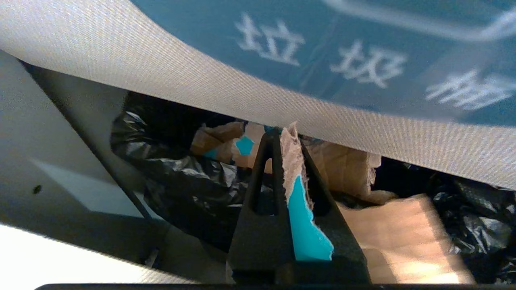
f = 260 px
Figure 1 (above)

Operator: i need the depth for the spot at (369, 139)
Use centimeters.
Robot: 13.4
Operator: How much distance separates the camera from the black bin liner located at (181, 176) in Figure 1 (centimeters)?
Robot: 19.7
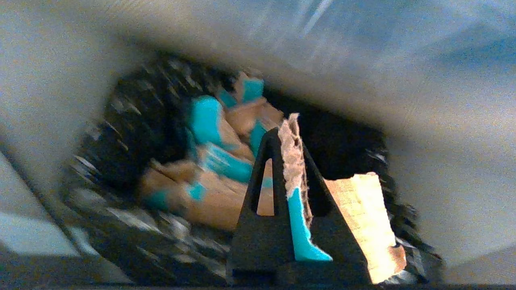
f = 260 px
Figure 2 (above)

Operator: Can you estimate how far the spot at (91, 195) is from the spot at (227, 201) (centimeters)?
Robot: 13.0
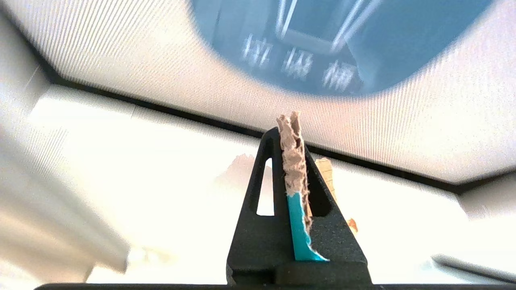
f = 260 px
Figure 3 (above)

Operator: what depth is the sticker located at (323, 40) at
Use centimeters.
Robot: 9.8
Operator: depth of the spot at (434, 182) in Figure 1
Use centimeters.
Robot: 23.2
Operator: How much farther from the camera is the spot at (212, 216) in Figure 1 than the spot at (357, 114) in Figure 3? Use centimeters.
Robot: 8.5
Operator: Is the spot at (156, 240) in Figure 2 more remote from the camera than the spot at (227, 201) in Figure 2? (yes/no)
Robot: No
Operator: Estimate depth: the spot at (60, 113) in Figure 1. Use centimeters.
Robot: 24.9
